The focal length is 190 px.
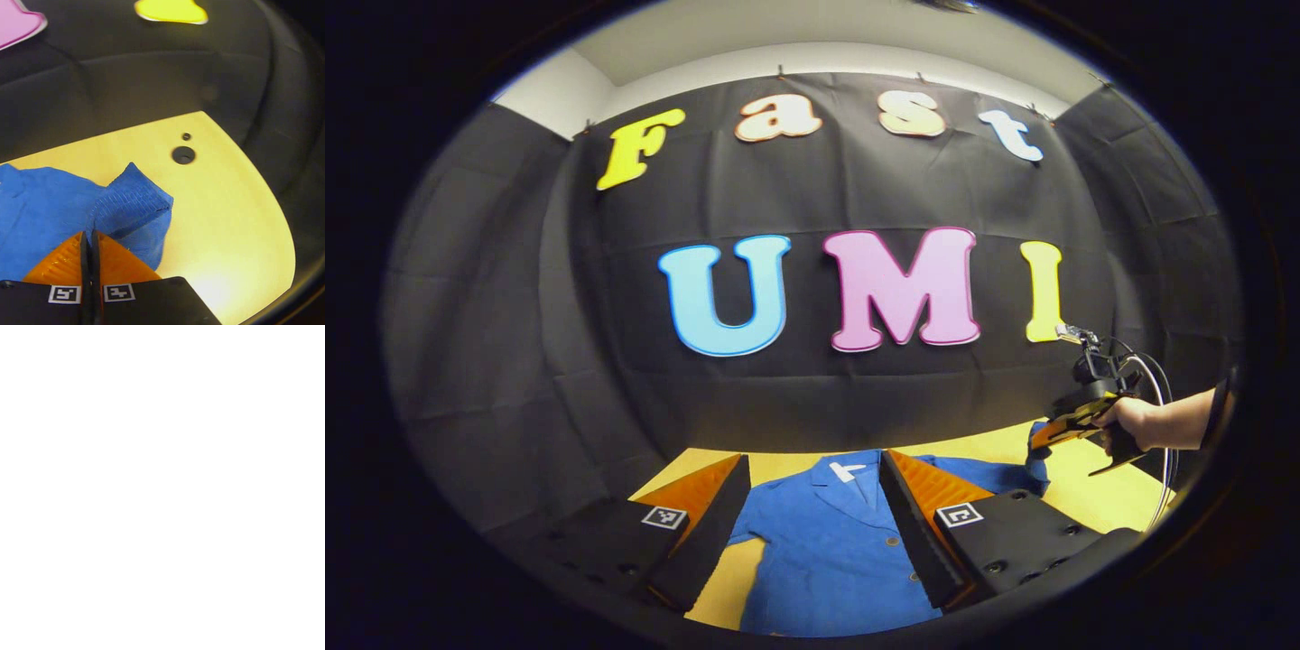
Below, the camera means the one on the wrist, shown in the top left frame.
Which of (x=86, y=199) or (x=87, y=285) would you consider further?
(x=86, y=199)

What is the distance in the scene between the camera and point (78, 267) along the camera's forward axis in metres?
0.080

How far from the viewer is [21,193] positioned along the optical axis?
0.973ft

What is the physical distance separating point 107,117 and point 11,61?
26.7cm

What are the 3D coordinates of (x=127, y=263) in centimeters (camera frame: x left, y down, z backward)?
(1.5, 6.9, -9.3)

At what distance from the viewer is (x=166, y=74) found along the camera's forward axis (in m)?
0.375

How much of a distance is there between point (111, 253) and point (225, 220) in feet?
0.816

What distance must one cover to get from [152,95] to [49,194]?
34.8 centimetres

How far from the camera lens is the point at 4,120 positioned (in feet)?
0.911

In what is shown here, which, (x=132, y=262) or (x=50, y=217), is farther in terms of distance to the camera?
(x=50, y=217)

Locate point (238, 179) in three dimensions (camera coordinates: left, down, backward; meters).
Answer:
(-0.167, 0.037, -0.360)

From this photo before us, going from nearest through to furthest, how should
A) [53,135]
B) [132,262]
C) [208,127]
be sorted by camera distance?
[132,262] < [53,135] < [208,127]

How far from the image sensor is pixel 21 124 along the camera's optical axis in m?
0.311

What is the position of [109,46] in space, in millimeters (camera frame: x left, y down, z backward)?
(72, -248, -264)

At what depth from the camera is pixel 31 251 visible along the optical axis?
216mm

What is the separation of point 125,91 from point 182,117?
0.661ft

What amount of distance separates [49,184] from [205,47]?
20.25 inches

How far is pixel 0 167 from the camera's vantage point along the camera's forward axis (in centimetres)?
34.2

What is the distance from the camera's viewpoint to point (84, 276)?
73 mm

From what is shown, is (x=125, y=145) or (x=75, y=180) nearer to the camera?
(x=75, y=180)

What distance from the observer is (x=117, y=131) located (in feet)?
1.535

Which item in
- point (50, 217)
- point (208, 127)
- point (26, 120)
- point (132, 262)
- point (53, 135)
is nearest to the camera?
point (132, 262)

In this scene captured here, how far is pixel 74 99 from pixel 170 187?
286 mm
